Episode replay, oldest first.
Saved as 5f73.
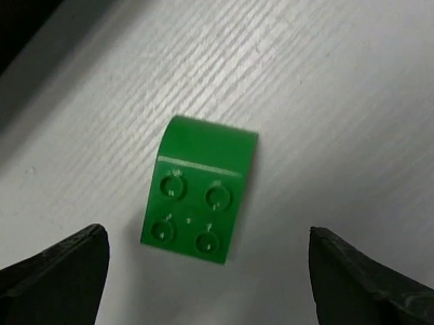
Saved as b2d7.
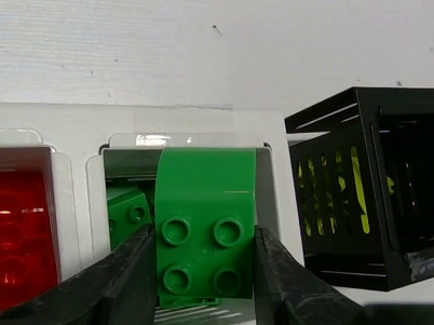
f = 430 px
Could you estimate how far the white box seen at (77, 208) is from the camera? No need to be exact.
150 millimetres
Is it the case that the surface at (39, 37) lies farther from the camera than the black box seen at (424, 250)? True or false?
True
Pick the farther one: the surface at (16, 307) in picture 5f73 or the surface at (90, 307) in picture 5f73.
The surface at (90, 307) in picture 5f73
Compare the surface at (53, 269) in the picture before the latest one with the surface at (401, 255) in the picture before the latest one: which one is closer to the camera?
The surface at (53, 269) in the picture before the latest one
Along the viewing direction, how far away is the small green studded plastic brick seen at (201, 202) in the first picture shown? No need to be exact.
147 millimetres
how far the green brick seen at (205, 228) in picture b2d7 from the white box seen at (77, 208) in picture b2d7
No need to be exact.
48 millimetres
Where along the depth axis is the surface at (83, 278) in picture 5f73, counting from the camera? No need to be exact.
124 millimetres
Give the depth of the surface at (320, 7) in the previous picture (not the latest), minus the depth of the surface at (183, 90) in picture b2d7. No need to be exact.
-170 millimetres
